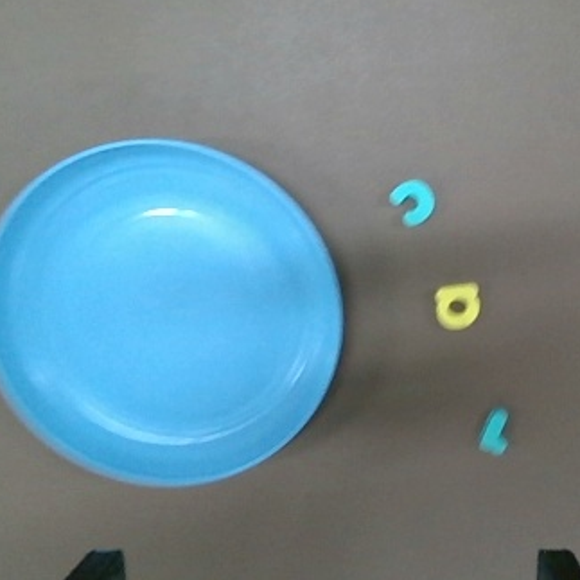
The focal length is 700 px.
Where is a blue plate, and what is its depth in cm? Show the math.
Location: (162, 307)
Edges: (159, 140), (159, 483)
Span in pixels = 483 − 140 = 343 px
Physical span ≈ 19.7 cm
Distance from the camera = focal length × physical span / span in pixels = 700 × 19.7 / 343 = 40.2 cm
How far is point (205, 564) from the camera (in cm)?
44.2
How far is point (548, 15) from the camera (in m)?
0.384
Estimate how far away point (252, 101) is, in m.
0.385
